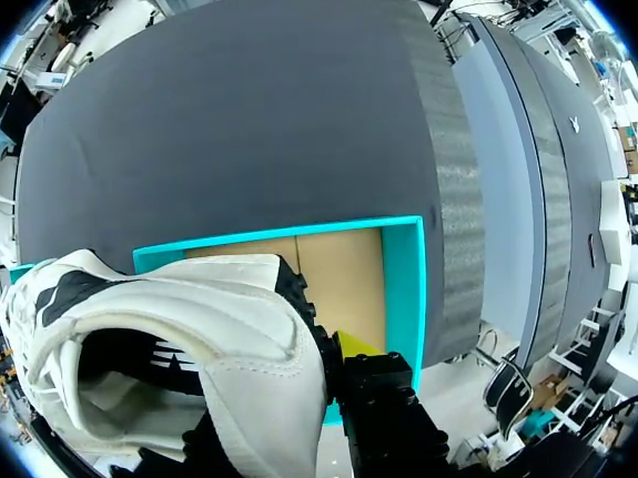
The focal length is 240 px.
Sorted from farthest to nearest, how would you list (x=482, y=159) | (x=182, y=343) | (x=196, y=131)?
(x=482, y=159) → (x=196, y=131) → (x=182, y=343)

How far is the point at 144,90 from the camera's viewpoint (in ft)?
1.12

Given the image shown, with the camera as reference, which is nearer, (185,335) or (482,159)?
(185,335)

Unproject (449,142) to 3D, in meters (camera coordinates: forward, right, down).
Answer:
(0.401, 0.271, -0.200)

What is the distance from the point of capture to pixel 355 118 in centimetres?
38.4

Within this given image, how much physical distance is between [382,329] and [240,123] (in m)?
0.46

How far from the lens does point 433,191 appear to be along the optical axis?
15.84 inches

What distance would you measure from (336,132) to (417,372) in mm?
410

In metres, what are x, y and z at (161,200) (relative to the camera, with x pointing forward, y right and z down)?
(0.367, -0.298, -0.075)

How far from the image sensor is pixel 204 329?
6.3cm

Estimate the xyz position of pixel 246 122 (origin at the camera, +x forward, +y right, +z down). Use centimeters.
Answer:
(37.1, -12.9, -21.0)

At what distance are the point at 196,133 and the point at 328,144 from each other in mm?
248

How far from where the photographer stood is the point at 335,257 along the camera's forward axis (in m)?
0.39

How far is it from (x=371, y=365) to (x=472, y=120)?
3.107 ft

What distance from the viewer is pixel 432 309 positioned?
0.42 metres

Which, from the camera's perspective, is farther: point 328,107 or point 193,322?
point 328,107

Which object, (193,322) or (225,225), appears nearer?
(193,322)

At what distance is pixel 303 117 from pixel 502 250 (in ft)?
2.49

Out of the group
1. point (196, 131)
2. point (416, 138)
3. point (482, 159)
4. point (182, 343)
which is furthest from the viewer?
point (482, 159)

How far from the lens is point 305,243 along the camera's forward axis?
38.6 cm

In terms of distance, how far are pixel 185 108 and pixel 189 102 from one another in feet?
0.04

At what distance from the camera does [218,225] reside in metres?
0.38

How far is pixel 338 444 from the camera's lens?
1.29m
